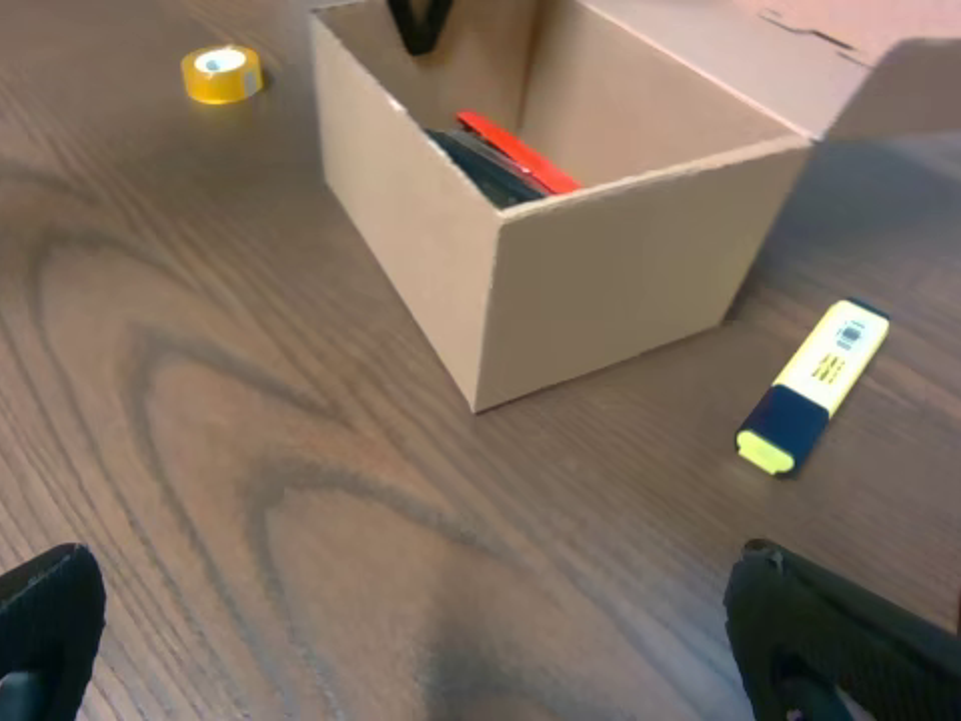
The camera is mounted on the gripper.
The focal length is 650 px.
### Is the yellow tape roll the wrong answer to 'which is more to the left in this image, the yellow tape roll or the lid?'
No

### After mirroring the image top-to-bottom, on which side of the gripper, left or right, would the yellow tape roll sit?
Left

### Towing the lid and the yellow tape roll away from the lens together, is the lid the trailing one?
Yes

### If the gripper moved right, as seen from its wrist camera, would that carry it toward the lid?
Yes

